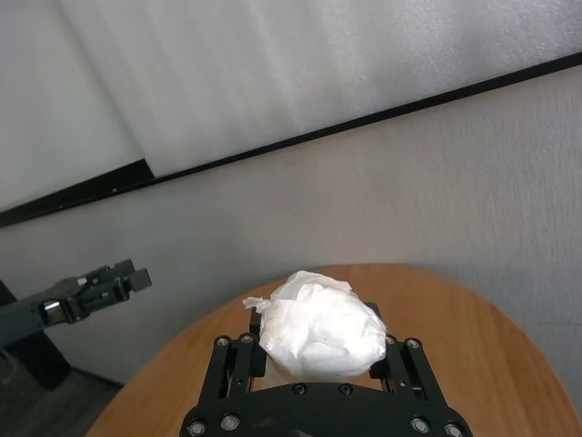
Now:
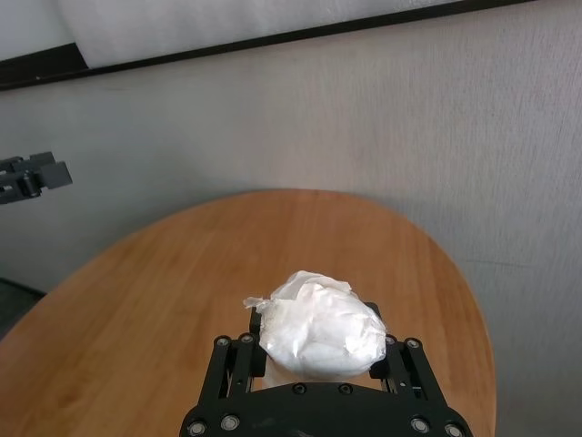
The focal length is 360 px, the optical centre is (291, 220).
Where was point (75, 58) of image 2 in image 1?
[143, 171]
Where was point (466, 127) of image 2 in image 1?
[508, 190]
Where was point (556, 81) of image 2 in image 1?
out of view
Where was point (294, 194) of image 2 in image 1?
[346, 270]
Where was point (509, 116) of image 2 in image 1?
[551, 174]
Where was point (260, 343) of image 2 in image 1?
on the gripper
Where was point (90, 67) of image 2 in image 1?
[156, 177]
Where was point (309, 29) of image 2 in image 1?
[341, 124]
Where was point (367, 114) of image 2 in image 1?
[407, 188]
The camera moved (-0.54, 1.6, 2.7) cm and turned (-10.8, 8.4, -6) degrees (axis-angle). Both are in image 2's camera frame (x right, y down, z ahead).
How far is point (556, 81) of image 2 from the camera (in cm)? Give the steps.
Same point in image 1: out of view, so can't triangulate
Depth by eye ≈ 37.6 cm
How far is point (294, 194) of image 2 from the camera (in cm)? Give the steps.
Same point in image 1: (346, 270)
Lens distortion: small
Corrected for the turn = (346, 270) rotated by (10.8, -8.4, 6) degrees = (291, 204)
Disparity in y = 204 - 194 = 10 px
Pixels from centre = 204 - 220 = -16 px
Depth = (focal length · move down - pixels from centre · move ahead) / disparity = (360 · 1.6 - (-16) · 2.7) / 10 = (576 - (-43.2)) / 10 = 619.2 / 10 = 61.9 cm
